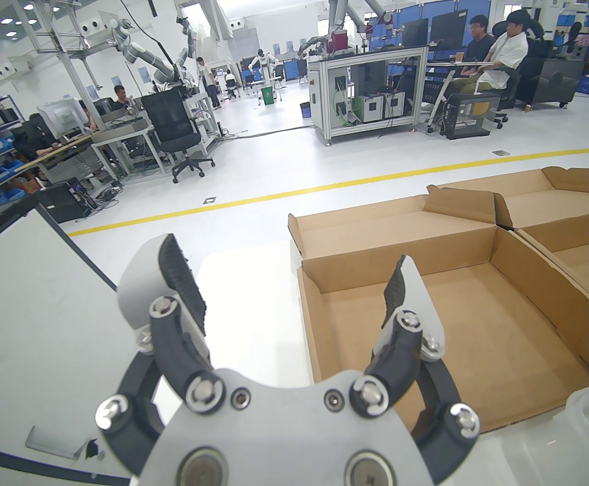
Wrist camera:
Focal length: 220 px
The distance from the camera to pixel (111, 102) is 3.62 meters.
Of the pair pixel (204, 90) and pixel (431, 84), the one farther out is pixel (204, 90).
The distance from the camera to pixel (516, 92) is 2.74 meters.
